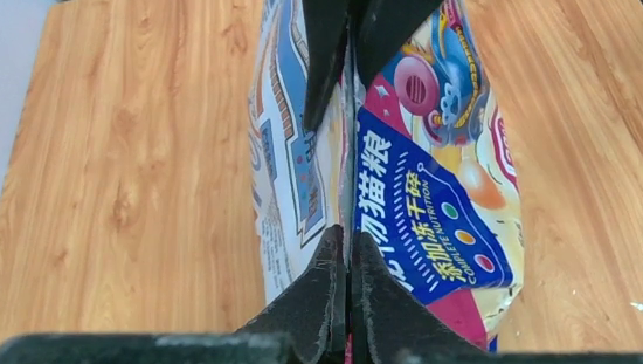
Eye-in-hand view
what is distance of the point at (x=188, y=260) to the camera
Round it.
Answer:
Roughly 47 cm.
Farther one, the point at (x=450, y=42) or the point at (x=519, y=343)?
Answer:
The point at (x=519, y=343).
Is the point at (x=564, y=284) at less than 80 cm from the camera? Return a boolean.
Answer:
True
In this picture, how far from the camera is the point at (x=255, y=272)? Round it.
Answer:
Roughly 45 cm.
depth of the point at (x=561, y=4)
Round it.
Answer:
Roughly 51 cm.
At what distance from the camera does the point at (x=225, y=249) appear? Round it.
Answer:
Roughly 47 cm.
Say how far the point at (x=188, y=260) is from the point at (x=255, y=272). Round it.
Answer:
Roughly 7 cm.
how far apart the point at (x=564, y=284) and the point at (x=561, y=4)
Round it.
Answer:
Roughly 30 cm.
